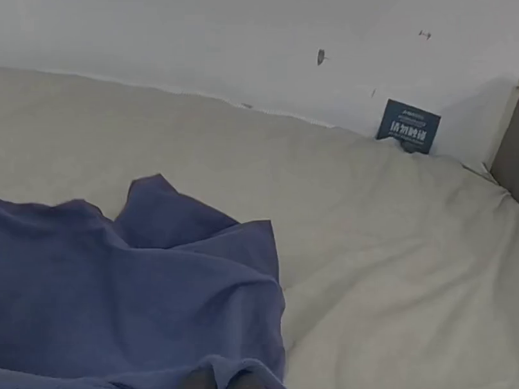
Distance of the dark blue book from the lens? 98 centimetres
